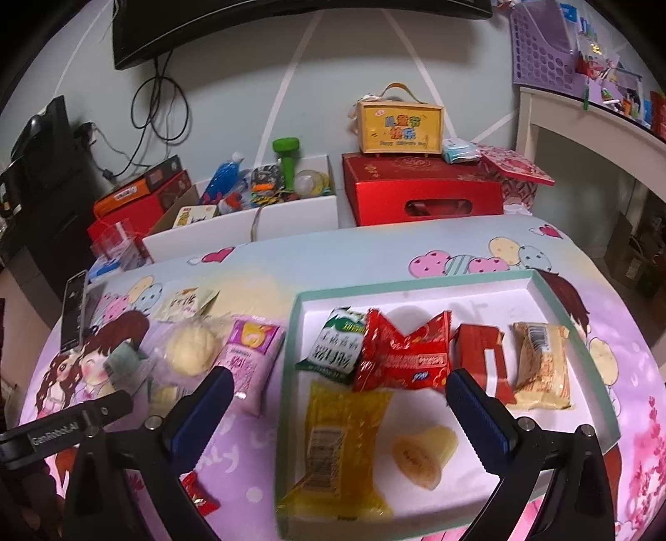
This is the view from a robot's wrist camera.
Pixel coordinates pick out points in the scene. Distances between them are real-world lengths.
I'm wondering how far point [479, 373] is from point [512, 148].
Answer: around 33.1 inches
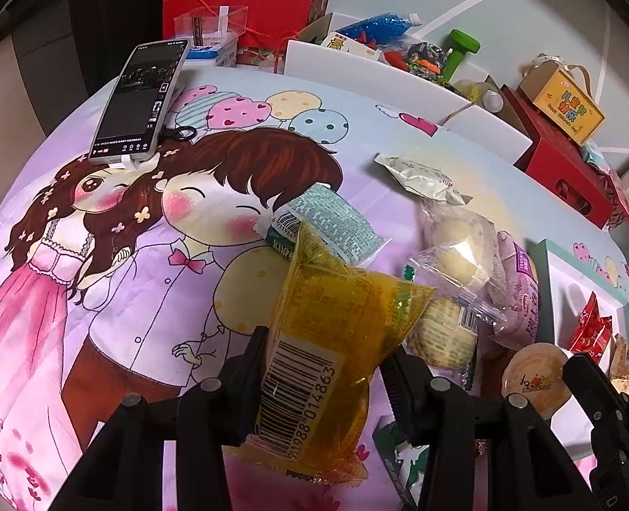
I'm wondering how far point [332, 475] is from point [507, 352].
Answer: around 6.1 inches
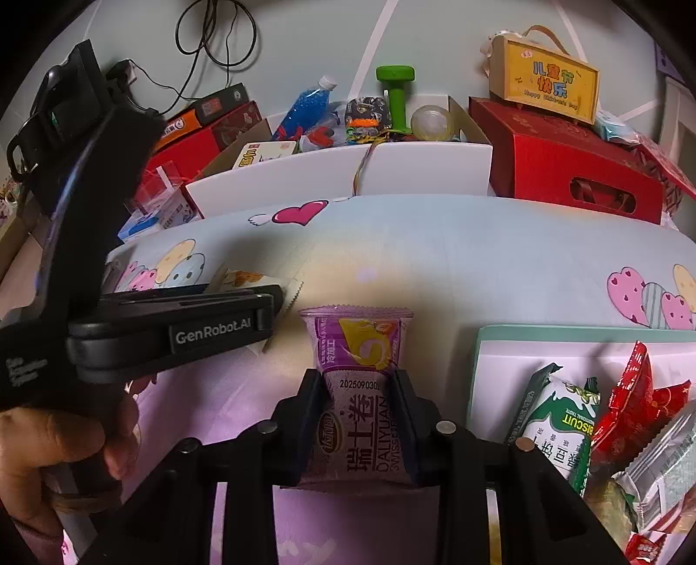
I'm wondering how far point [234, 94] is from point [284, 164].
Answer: around 14.3 inches
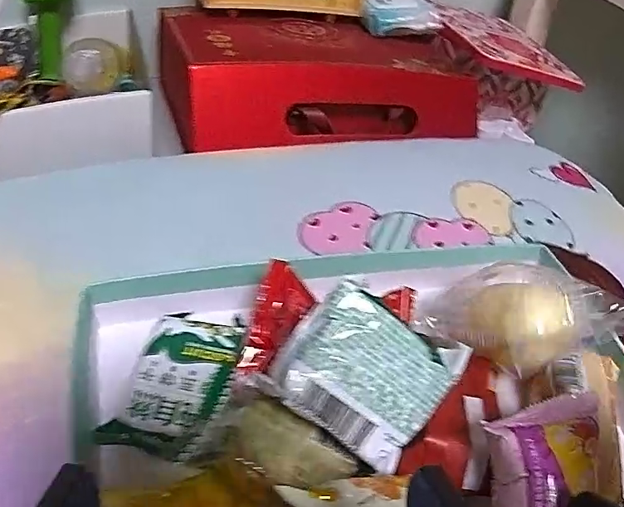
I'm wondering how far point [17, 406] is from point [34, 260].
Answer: around 4.3 inches
